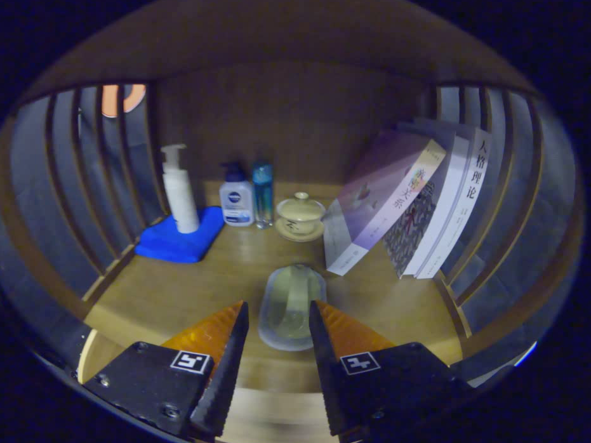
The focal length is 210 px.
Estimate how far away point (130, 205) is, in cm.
30.0
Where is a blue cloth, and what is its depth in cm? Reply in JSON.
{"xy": [169, 246], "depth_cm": 30.6}
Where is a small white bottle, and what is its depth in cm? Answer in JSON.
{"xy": [237, 189], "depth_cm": 34.9}
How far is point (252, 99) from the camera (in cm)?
27.6
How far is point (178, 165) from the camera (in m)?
0.30
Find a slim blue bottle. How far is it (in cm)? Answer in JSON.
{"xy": [263, 168], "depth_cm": 32.1}
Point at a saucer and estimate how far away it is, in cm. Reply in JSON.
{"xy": [302, 238], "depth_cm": 34.7}
